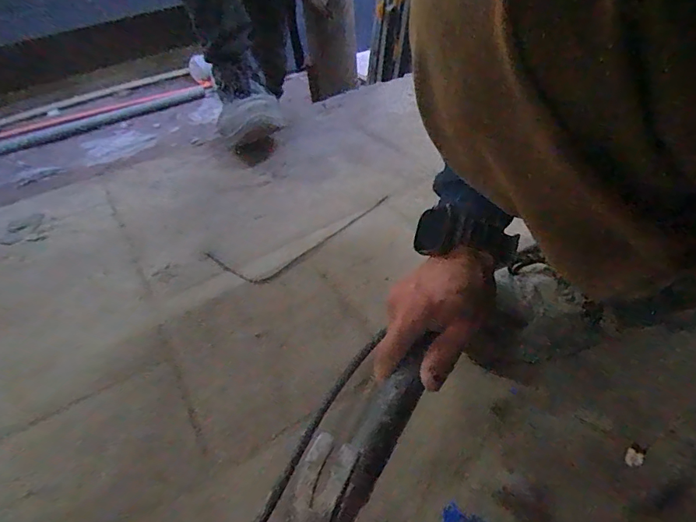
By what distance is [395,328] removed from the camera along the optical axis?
0.334 m

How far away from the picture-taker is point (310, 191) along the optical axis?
695 mm

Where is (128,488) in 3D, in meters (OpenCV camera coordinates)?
(-0.191, 0.198, 0.389)

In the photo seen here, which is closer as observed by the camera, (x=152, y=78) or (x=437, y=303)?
(x=437, y=303)

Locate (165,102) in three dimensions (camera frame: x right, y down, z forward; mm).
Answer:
(-786, -683, 1924)

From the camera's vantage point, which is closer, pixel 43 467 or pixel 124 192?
pixel 43 467

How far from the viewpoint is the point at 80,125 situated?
5.949 feet

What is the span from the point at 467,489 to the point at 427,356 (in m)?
0.130

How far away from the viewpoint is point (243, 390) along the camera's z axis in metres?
0.451

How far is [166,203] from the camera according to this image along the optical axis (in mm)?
698

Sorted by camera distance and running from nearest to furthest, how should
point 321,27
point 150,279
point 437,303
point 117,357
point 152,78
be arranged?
point 437,303, point 117,357, point 150,279, point 321,27, point 152,78

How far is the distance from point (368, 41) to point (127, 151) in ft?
3.326

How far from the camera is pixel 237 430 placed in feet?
1.380

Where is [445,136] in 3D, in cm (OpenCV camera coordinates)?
(5.3, -6.7, 24.1)

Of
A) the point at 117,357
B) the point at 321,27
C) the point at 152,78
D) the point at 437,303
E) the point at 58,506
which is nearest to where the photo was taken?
the point at 437,303

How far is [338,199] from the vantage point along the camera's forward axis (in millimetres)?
669

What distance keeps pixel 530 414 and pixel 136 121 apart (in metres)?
1.921

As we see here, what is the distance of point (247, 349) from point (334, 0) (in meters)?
0.712

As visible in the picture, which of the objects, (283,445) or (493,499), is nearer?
(493,499)

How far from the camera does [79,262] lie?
1.962ft

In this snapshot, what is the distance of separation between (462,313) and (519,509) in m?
0.167

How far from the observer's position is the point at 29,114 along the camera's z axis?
179.8 centimetres

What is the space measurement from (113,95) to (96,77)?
0.089 m
